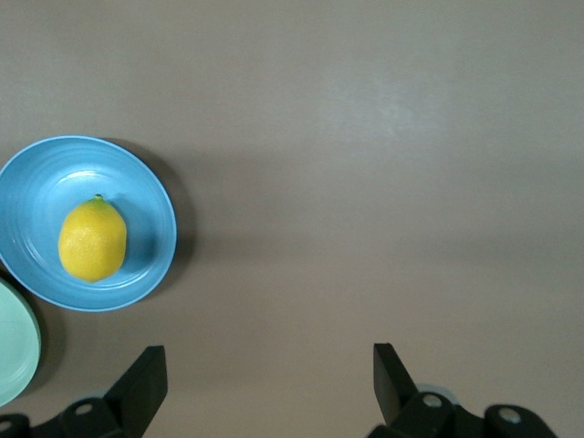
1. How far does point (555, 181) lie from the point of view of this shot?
42.1 cm.
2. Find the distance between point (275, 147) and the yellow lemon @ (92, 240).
21.2 cm.
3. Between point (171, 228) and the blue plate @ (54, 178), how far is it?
13.9 cm.
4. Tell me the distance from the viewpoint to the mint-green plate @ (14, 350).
41.9 cm.
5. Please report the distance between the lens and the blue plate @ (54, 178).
38.4 cm.
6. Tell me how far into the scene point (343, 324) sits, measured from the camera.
45.0 cm.
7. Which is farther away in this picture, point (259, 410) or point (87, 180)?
Point (259, 410).
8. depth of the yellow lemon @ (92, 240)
35.0 cm.
